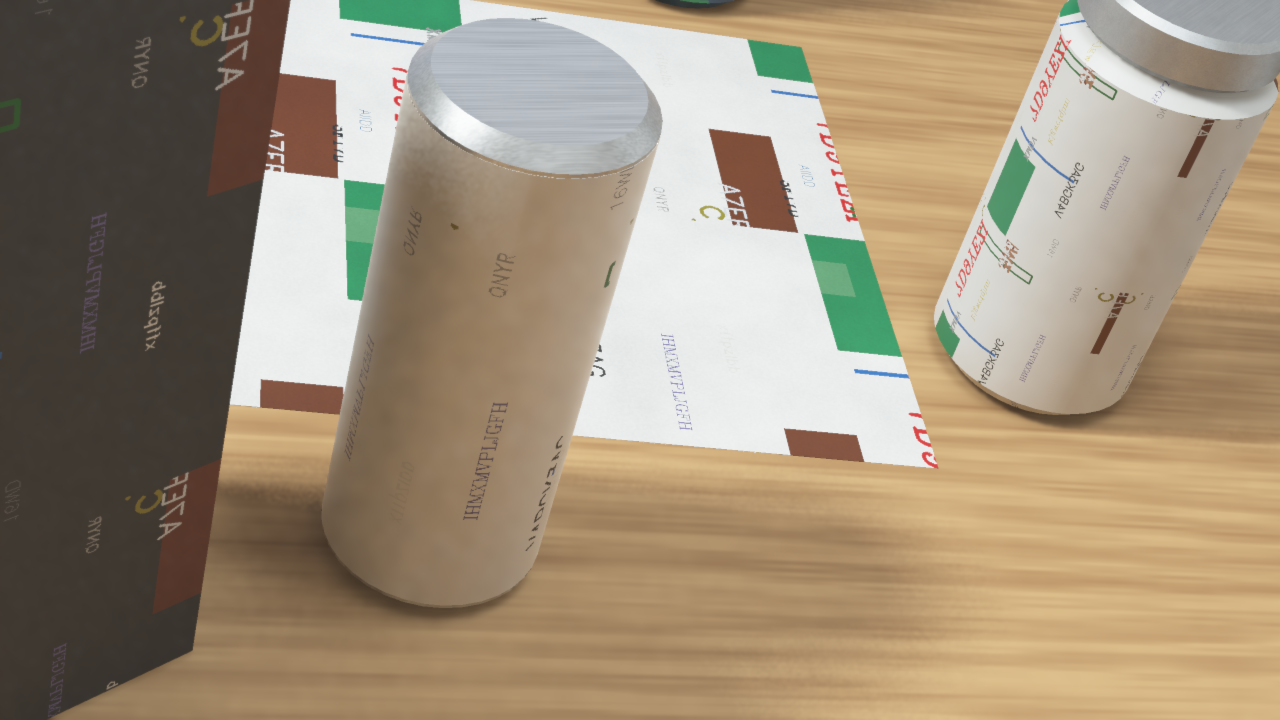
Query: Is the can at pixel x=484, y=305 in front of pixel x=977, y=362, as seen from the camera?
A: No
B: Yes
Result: B
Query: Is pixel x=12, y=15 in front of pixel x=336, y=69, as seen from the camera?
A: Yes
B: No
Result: A
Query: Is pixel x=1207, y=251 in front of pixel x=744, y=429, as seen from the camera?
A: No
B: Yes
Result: A
